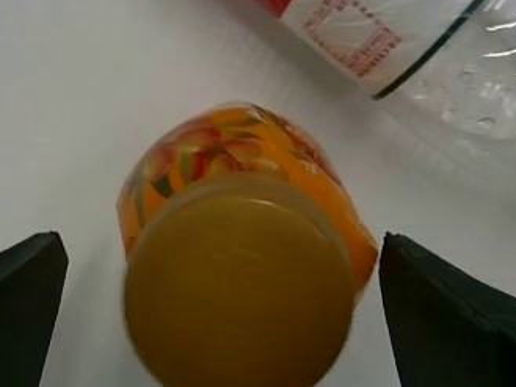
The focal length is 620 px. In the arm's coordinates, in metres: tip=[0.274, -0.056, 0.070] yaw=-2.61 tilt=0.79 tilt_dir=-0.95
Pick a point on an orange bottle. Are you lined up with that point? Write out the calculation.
Orange bottle: at (254, 253)
Spot straight below the gripper: (216, 250)
Gap right in the image ≈ 0.012 m
Gap up in the image ≈ 0.009 m
Image right, in the arm's axes = (cos(yaw), sin(yaw)) = (cos(-2.61), sin(-2.61)) = (-0.862, -0.507)
Image up, in the arm's axes = (-sin(yaw), cos(yaw)) = (0.507, -0.862)
Move = gap right * image right + gap up * image up = 0.012 * (-0.862, -0.507) + 0.009 * (0.507, -0.862) = (-0.006, -0.014) m
New position = tip + move = (0.274, -0.056) + (-0.006, -0.014) = (0.268, -0.070) m
Distance to move = sqrt((-0.006)^2 + (-0.014)^2) = 0.015 m
Lined up (within 0.02 m)? 0.015 < 0.02, so yes
